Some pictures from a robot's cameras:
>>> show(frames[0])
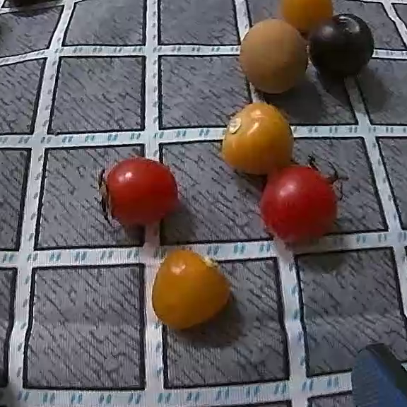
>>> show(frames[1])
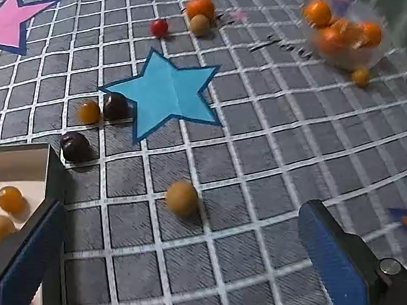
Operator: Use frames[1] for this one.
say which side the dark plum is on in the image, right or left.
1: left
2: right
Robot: 1: left
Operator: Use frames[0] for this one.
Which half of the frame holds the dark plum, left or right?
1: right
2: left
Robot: 1: right
